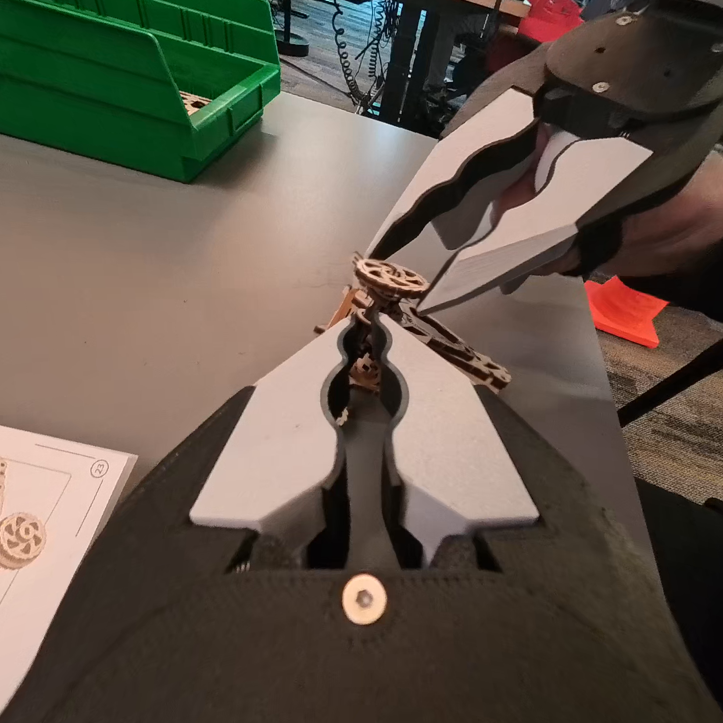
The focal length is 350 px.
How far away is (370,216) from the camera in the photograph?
0.33 m

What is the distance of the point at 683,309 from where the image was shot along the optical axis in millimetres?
1618

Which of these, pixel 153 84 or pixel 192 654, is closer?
pixel 192 654

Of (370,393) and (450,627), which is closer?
(450,627)

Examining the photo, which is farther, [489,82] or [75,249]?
[75,249]

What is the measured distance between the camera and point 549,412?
227 millimetres

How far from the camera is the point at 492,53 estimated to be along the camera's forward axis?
4.846ft

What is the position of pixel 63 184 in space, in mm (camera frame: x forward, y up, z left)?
(278, 139, 233)

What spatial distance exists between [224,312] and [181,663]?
20.7 cm

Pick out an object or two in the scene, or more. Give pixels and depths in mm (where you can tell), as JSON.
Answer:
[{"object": "instruction sheet", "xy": [14, 549], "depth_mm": 122}, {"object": "grey table", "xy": [173, 275], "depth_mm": 240}, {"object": "wheel", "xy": [390, 280], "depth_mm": 139}, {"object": "model", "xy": [451, 350]}, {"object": "green bin", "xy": [105, 47], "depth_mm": 229}]

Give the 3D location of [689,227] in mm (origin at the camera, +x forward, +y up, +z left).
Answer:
(171, 67, -163)

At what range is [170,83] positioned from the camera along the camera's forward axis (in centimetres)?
23.9

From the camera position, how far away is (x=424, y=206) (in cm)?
15.4

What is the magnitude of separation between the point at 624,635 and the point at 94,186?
1.263 feet

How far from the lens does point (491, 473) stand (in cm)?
7.1

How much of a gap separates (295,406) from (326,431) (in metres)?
0.01

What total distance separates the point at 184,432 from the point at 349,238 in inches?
8.09

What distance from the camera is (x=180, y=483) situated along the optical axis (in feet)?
0.23
